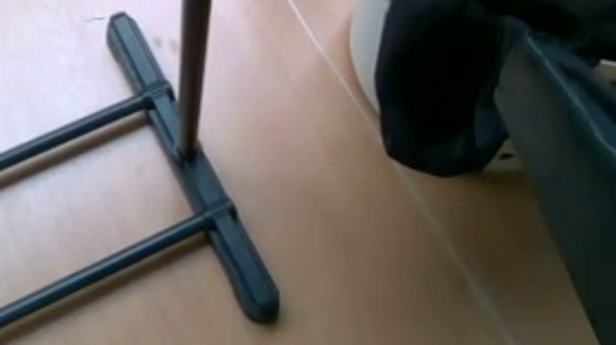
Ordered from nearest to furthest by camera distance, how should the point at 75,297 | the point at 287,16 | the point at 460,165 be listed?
the point at 460,165 < the point at 75,297 < the point at 287,16

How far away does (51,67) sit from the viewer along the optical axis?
2.710ft

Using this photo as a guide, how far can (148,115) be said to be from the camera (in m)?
0.817

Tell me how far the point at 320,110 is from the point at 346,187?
9.9cm

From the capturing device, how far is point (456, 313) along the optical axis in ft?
2.702

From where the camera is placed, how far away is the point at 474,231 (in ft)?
2.829

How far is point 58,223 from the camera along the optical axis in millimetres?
767

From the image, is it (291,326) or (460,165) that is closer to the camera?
(460,165)

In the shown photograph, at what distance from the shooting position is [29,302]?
2.351ft

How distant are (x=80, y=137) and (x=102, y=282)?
0.169 meters

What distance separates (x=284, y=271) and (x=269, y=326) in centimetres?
6.1

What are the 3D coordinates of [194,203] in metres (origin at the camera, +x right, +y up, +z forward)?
(-0.126, -0.033, 0.791)

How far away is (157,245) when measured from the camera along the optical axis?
76.1 centimetres

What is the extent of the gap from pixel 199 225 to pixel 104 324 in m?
0.142

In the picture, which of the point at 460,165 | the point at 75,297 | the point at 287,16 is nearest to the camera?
the point at 460,165

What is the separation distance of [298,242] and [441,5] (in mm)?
344

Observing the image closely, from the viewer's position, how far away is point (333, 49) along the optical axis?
909mm

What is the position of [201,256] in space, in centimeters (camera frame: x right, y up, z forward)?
(-11.8, -9.0, 78.6)

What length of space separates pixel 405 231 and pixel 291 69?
0.235 metres

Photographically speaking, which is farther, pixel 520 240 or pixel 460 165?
pixel 520 240

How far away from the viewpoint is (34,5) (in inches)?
33.35

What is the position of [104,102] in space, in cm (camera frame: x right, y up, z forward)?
(-24.1, 8.3, 82.5)

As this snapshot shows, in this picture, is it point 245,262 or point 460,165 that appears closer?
point 460,165
